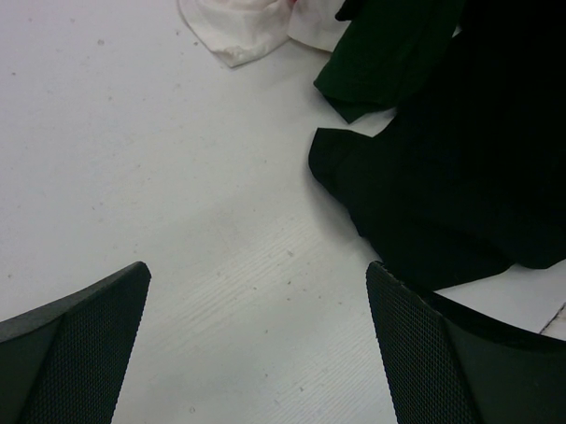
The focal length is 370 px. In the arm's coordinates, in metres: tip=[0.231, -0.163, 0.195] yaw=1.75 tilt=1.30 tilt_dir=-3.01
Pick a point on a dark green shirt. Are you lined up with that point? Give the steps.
Dark green shirt: pixel (389, 56)
Going straight down, the gripper lands at: (226, 350)
Gap right in the image ~ 0.144 m
Gap up in the image ~ 0.275 m
Image right, in the arm's axes = (cos(yaw), sin(yaw)) = (cos(1.75), sin(1.75)) = (-0.178, 0.984)
Image up, in the arm's axes = (-sin(yaw), cos(yaw)) = (-0.984, -0.178)
Move = gap right * image right + gap up * image up = 0.144 * (-0.178, 0.984) + 0.275 * (-0.984, -0.178) = (-0.296, 0.093) m
Target = tip + move = (0.231, -0.163) + (-0.296, 0.093) = (-0.065, -0.070) m
Length of the move = sqrt((-0.296)**2 + 0.093**2) = 0.310 m
Lined up (within 0.02 m)? 0.310 >= 0.02, so no
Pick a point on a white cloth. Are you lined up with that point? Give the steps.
White cloth: pixel (240, 32)
Going straight down, the gripper lands at: (226, 350)
Gap right in the image ~ -0.005 m, ignoring height (the point only appears right of the landing spot because of the viewpoint)
Gap up in the image ~ 0.373 m
Image right, in the arm's axes = (cos(yaw), sin(yaw)) = (cos(1.75), sin(1.75)) = (-0.178, 0.984)
Image up, in the arm's axes = (-sin(yaw), cos(yaw)) = (-0.984, -0.178)
Move = gap right * image right + gap up * image up = -0.005 * (-0.178, 0.984) + 0.373 * (-0.984, -0.178) = (-0.366, -0.071) m
Target = tip + move = (0.231, -0.163) + (-0.366, -0.071) = (-0.135, -0.234) m
Length of the move = sqrt((-0.366)**2 + (-0.071)**2) = 0.373 m
Lined up (within 0.02 m)? 0.373 >= 0.02, so no
